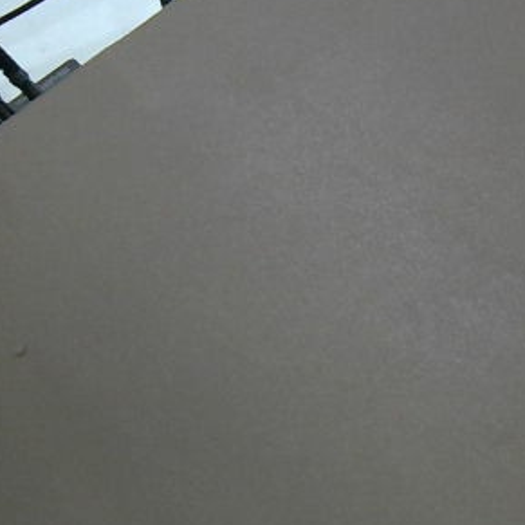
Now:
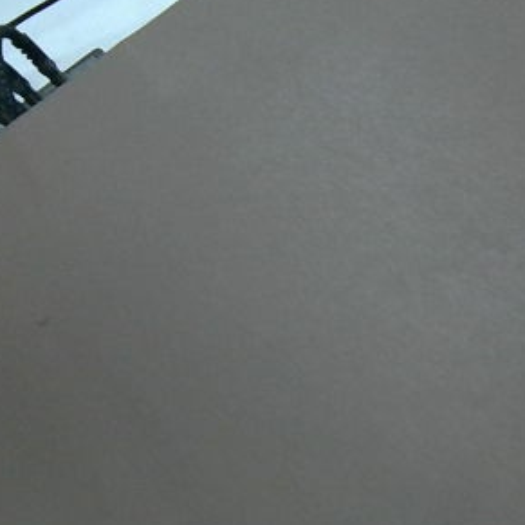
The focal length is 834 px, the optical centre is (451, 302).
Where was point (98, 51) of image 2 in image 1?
[72, 62]
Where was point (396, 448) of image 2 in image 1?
[412, 489]
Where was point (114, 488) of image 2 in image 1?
out of view
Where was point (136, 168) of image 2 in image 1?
[121, 187]
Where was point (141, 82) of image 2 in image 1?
[125, 95]
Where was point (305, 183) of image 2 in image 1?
[306, 202]
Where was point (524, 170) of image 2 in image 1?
out of view
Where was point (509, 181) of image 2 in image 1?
out of view
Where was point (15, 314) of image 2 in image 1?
out of view
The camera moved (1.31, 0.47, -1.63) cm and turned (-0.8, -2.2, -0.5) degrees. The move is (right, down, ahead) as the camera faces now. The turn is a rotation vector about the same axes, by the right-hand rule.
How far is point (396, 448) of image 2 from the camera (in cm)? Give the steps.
Same point in image 1: (412, 489)
Lens distortion: small
Without the rotation = (412, 489) rotated by (0.8, 2.2, 0.5) degrees = (443, 476)
Disparity in x = 443 - 396 = 47 px
Pixels from centre = 443 - 451 = -8 px
Depth = (focal length · move right - pixels from centre · move ahead) / disparity = (834 · 1.31 - (-8) · (-1.63)) / 47 = (1092.54 - 13.04) / 47 = 1079.5 / 47 = 23.0 cm
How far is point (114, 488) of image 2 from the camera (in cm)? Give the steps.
Same point in image 1: out of view, so can't triangulate
Depth by eye ≈ 24.2 cm
